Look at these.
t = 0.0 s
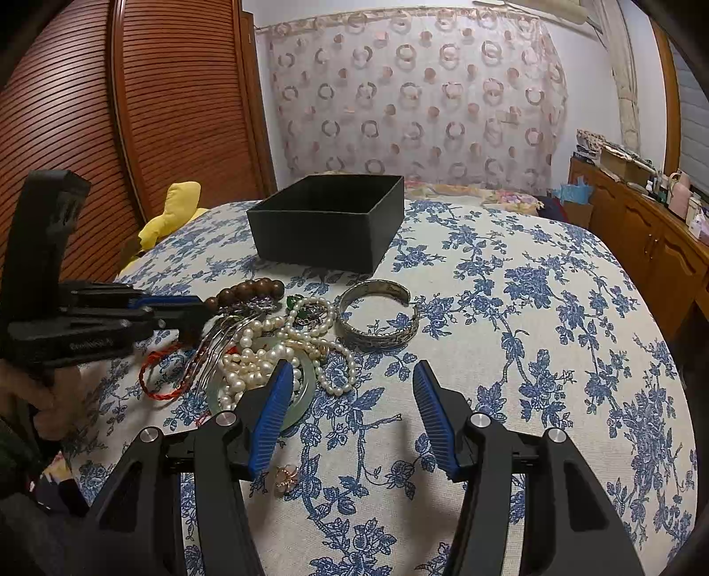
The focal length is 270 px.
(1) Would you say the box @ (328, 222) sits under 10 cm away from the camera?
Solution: nope
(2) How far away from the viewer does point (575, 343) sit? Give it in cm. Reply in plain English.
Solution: Maybe 15.2 cm.
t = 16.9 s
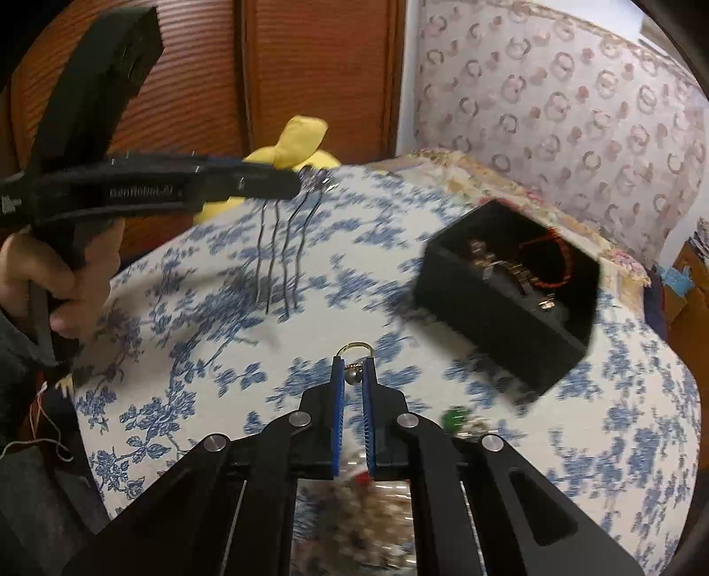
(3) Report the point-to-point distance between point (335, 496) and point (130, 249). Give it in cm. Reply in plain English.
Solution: 80.8 cm
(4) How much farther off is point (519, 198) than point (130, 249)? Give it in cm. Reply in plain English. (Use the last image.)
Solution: My estimate is 45.1 cm.
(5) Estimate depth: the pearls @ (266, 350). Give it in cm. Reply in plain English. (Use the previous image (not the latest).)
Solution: The pearls @ (266, 350) sits about 16.7 cm away.
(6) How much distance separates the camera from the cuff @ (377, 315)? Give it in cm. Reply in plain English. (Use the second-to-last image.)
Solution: Close to 20.0 cm.
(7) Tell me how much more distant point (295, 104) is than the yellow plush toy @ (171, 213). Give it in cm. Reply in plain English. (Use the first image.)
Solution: Looks like 121.5 cm.
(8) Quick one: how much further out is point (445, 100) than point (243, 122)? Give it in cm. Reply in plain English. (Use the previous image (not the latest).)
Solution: 43.4 cm behind.
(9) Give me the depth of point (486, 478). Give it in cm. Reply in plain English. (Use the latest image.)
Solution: Roughly 5.5 cm.
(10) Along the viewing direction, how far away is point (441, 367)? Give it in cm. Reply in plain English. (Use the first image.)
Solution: The depth is 15.7 cm.
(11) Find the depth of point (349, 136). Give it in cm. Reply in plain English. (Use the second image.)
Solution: Estimated at 101.0 cm.
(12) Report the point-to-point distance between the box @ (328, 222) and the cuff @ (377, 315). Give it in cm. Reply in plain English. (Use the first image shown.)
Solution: They're about 8.6 cm apart.
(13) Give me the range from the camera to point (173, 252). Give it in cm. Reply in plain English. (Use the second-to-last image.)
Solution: The depth is 34.0 cm.
